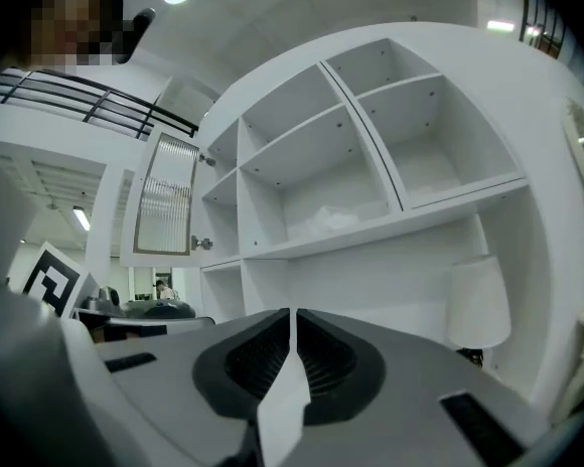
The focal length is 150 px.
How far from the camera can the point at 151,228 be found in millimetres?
447

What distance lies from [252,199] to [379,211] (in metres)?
0.440

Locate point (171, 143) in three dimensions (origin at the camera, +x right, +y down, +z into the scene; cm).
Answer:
(-57.8, -44.1, 56.4)

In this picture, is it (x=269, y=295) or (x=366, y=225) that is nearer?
(x=366, y=225)

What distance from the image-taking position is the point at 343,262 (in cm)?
51.8

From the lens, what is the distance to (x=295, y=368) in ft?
1.554

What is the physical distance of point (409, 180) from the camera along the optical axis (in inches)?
16.50

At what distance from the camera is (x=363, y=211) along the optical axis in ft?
1.624

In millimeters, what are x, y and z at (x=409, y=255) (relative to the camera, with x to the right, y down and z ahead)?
(368, 65, 407)

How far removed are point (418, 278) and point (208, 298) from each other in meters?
0.768

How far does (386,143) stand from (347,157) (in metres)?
0.148

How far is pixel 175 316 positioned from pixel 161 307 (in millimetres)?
101

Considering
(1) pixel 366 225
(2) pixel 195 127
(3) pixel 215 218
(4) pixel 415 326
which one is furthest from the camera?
(2) pixel 195 127

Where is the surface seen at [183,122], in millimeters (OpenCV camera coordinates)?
(-1895, -1982, 2017)

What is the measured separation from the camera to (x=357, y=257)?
0.495 m

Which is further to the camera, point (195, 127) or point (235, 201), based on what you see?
point (195, 127)

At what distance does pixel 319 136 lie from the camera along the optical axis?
422 millimetres

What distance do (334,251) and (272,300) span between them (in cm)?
28.1

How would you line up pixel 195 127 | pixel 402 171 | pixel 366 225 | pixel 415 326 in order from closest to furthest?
pixel 366 225 → pixel 415 326 → pixel 402 171 → pixel 195 127

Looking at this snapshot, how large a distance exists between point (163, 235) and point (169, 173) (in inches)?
11.06

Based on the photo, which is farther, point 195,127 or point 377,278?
point 195,127

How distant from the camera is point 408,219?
23.4 centimetres

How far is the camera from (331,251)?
0.546 meters
